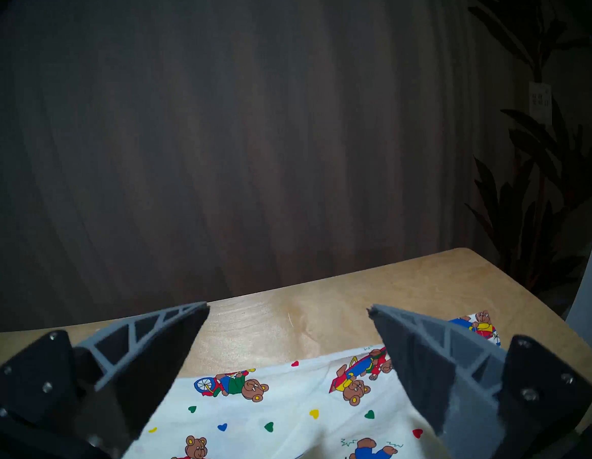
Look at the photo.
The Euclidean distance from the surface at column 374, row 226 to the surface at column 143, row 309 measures 105.6 cm.
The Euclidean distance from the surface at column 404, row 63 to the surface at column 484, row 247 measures 88.2 cm.
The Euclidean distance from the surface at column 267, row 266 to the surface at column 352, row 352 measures 74.6 cm.
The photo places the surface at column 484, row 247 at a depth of 108.2 cm.
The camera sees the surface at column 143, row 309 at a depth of 101.7 cm.
